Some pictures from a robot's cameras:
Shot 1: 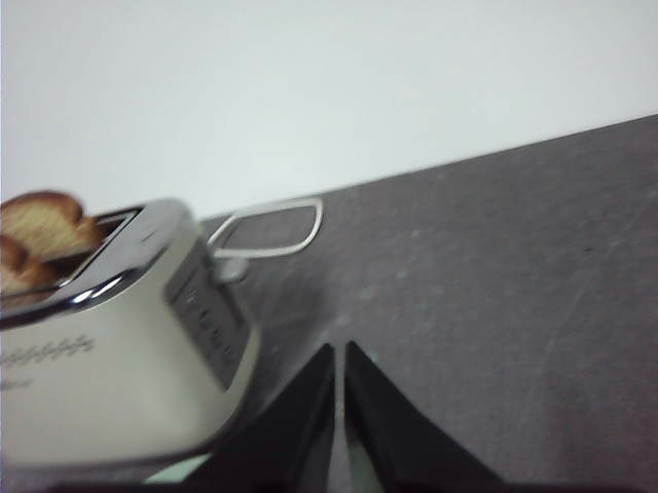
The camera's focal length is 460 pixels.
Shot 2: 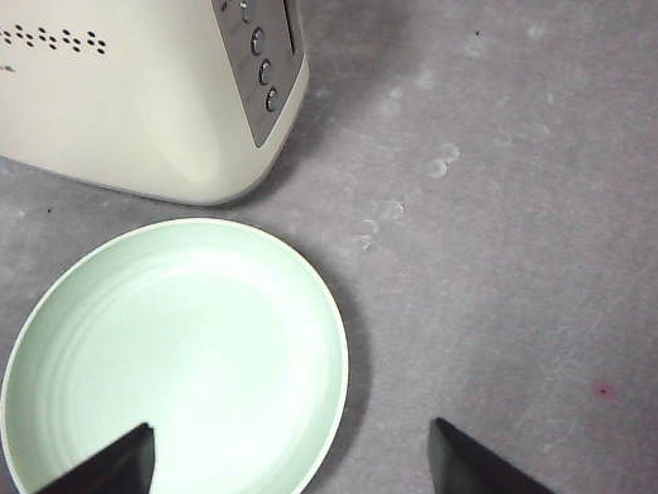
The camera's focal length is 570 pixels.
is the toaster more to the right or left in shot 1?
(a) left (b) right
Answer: a
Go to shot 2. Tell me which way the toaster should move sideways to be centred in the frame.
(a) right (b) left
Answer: a
